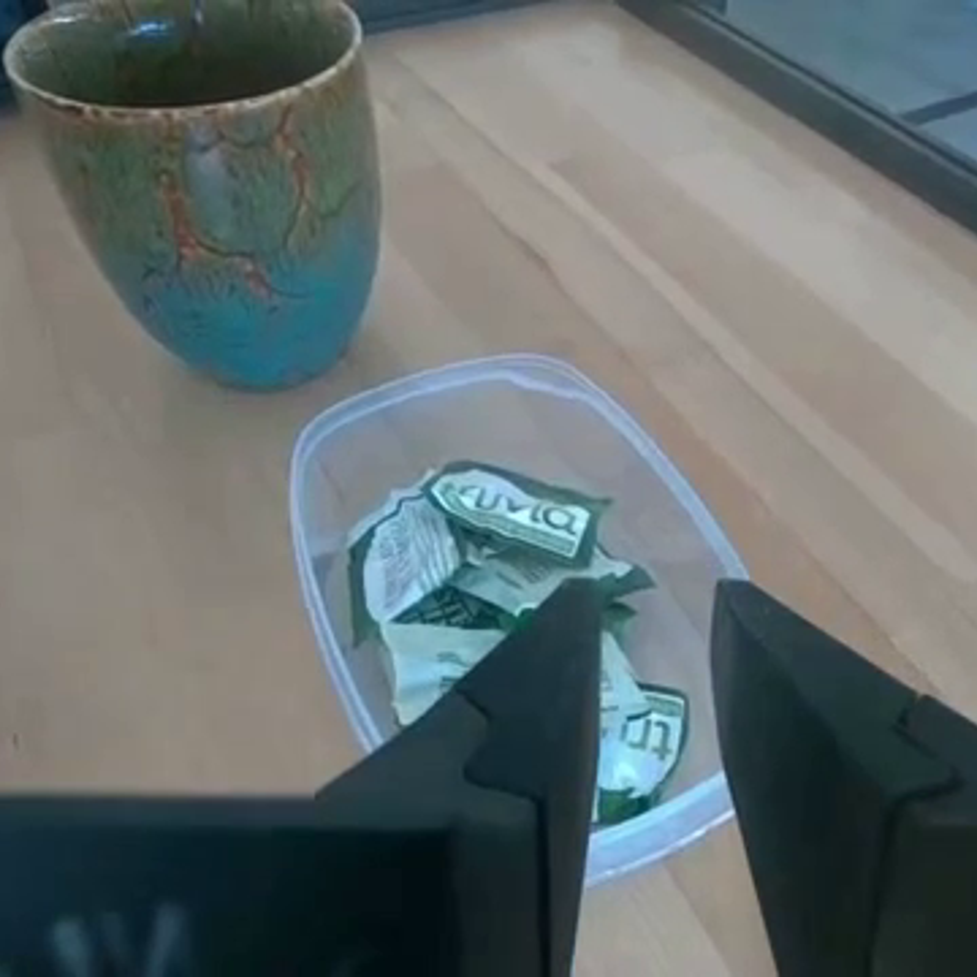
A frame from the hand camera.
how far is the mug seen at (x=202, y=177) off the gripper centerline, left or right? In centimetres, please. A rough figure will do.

11 cm to the left.

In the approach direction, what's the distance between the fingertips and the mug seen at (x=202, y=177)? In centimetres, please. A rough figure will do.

16 cm.

